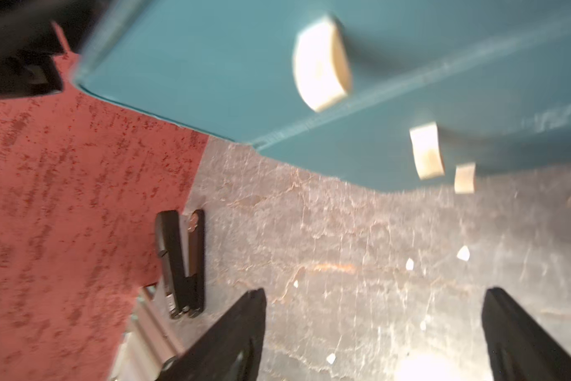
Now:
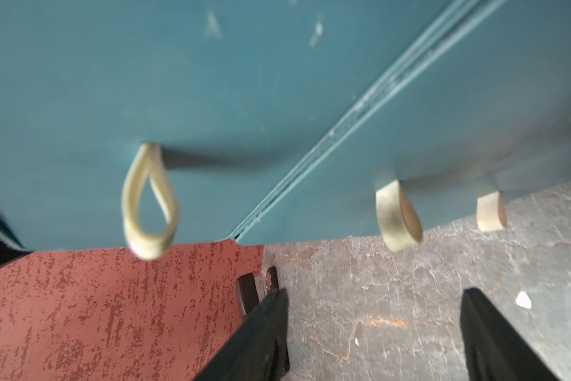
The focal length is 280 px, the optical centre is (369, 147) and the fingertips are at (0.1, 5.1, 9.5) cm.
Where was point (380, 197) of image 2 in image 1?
[415, 135]
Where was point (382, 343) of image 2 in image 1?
[325, 285]
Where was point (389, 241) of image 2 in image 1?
[421, 169]
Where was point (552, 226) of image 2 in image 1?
[498, 203]
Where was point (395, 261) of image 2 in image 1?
[353, 216]
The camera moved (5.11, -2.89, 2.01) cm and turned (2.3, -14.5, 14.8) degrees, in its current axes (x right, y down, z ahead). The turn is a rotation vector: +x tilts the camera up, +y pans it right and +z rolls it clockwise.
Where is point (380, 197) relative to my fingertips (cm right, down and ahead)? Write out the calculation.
In image 1: (415, 135)
Lens distortion: small
Corrected for the turn = (415, 135) rotated by (-2.3, 14.5, -14.8) degrees = (488, 124)
Disparity in x = 488 - 380 = 108 px
Pixels from centre = 488 - 369 = 119 px
Depth = (focal length * move right - pixels from centre * move ahead) / disparity = (280 * 5.11 - 119 * 2.01) / 108 = (1430.8 - 239.19) / 108 = 1191.61 / 108 = 11.0 cm
Right of the camera: about 0.4 cm
Down from the camera: about 1.8 cm
From the fingertips = (right, down, depth) - fingertips = (0.4, 1.8, 11.0) - (0.1, 5.1, 9.5) = (0.3, -3.3, 1.5) cm
Between the fingers? no
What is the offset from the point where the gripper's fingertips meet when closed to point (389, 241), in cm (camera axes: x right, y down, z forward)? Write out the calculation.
In image 1: (421, 169)
Lens distortion: small
Corrected for the turn = (421, 169) rotated by (-2.3, 14.5, -14.8) degrees = (505, 158)
Disparity in x = 505 - 389 = 116 px
Pixels from centre = 505 - 369 = 136 px
Depth = (focal length * move right - pixels from centre * move ahead) / disparity = (280 * 5.11 - 136 * 2.01) / 116 = (1430.8 - 273.36) / 116 = 1157.44 / 116 = 10.0 cm
Right of the camera: about 0.7 cm
Down from the camera: about 3.1 cm
From the fingertips = (right, down, depth) - fingertips = (0.7, 3.1, 10.0) - (0.1, 5.1, 9.5) = (0.6, -2.0, 0.5) cm
Between the fingers? maybe
